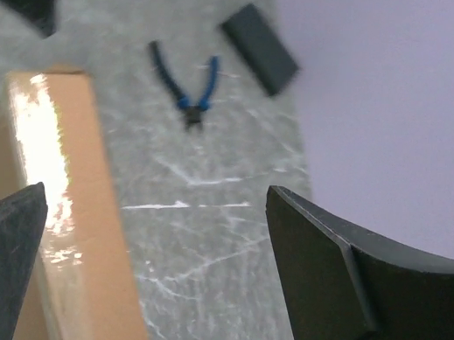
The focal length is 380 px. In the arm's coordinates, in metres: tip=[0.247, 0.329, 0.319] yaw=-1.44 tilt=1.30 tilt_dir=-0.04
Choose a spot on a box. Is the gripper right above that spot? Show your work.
Box: pixel (80, 322)
Spot straight below the gripper: (66, 236)
Gap right in the picture ~ 0.014 m
Gap up in the picture ~ -0.051 m
Picture right, in the arm's axes = (cos(yaw), sin(yaw)) = (cos(-1.44), sin(-1.44)) = (0.130, -0.991)
Picture up, in the arm's axes = (-sin(yaw), cos(yaw)) = (0.991, 0.130)
Move = gap right * picture right + gap up * picture up = 0.014 * (0.130, -0.991) + (-0.051) * (0.991, 0.130) = (-0.049, -0.021) m
Goal = tip + move = (0.247, 0.329) + (-0.049, -0.021) = (0.198, 0.308) m
Length of the move = sqrt((-0.049)**2 + (-0.021)**2) = 0.053 m
Lined up (within 0.02 m)? 0.053 >= 0.02, so no
